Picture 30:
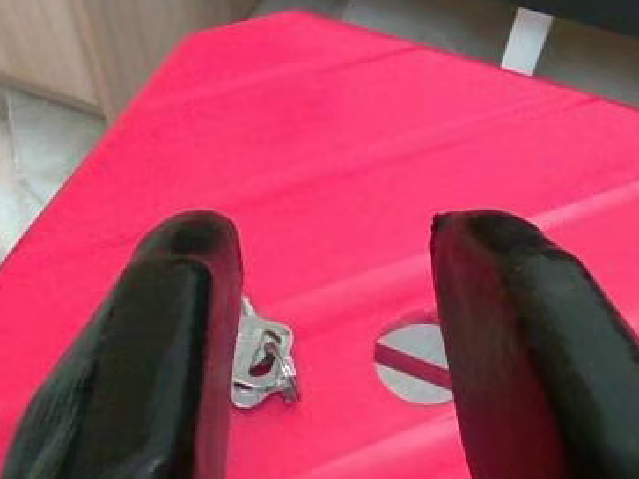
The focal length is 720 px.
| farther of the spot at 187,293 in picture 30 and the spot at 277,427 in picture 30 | the spot at 277,427 in picture 30 |
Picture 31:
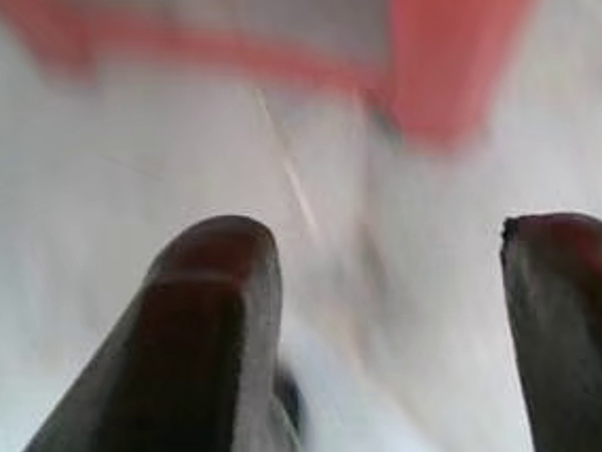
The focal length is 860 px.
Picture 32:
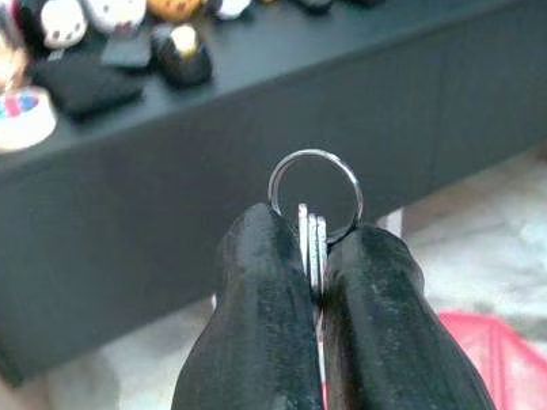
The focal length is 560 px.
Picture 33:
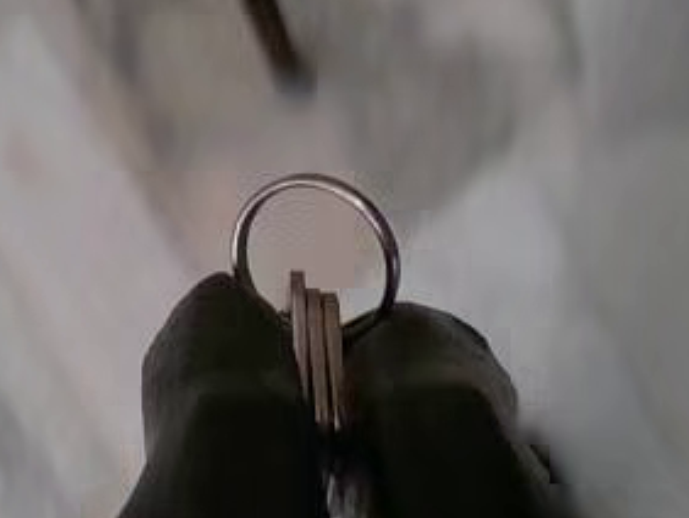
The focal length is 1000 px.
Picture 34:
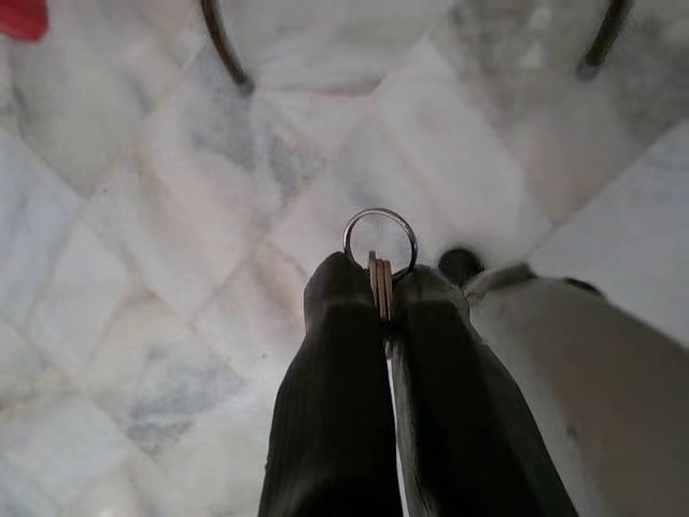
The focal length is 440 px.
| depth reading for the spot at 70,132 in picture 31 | 645 mm |
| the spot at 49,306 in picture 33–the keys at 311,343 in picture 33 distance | 653 mm |
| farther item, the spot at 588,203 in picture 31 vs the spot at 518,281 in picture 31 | the spot at 588,203 in picture 31 |
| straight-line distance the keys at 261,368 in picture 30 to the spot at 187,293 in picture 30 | 131 mm |
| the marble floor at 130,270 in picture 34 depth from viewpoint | 741 mm |
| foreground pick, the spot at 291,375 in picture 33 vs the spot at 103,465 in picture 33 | the spot at 291,375 in picture 33 |
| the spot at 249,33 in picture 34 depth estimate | 643 mm |
